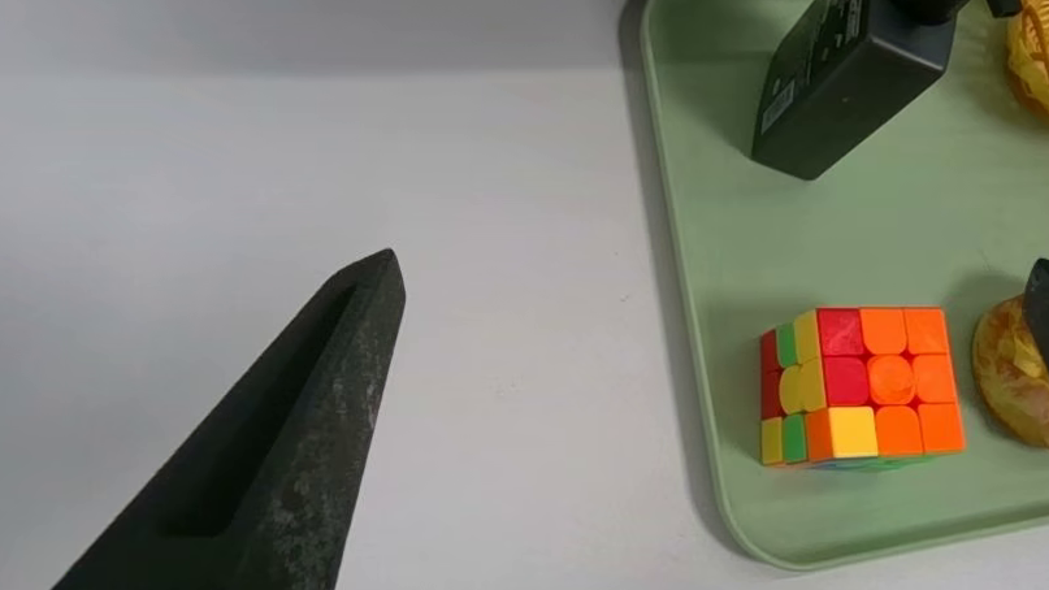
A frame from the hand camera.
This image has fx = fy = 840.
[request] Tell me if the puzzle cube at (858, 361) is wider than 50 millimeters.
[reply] yes
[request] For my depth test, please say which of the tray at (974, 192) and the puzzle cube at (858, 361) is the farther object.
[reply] the tray
